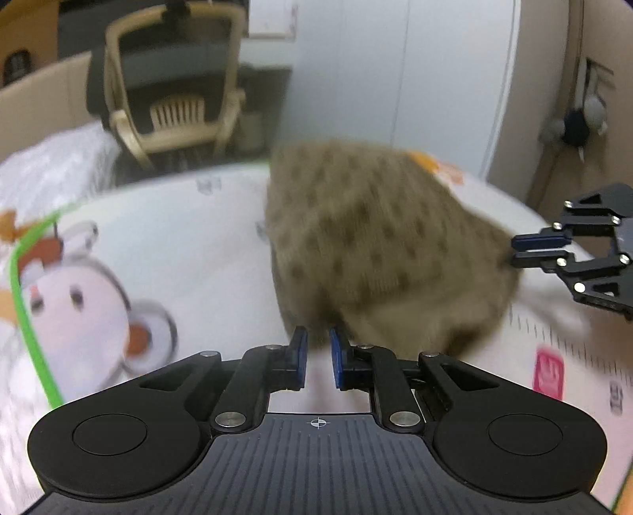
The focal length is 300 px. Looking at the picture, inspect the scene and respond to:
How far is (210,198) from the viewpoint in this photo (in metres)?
0.328

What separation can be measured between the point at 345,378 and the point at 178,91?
3.452 feet

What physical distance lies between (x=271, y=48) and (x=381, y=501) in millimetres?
1633

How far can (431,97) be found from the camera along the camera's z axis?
0.760 meters

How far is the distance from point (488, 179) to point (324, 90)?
0.857 meters

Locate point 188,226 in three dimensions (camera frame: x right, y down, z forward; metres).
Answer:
(-0.134, -0.035, 0.289)

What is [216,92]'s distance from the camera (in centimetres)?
87.0

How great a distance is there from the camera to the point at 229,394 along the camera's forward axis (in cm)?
6.8

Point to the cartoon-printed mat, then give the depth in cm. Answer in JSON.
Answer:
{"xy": [158, 238], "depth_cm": 27.0}

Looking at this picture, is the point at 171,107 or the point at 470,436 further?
the point at 171,107

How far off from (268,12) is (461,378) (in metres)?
1.798

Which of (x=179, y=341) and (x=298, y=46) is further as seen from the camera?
(x=298, y=46)

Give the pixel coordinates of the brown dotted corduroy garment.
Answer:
[380, 246]

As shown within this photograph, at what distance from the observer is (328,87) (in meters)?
1.169

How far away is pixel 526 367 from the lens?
18.5 centimetres

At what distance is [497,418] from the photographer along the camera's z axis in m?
0.053

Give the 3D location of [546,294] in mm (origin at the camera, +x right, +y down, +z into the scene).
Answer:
(250, 38, 251)

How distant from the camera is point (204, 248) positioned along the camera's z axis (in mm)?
272

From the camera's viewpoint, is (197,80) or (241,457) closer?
(241,457)
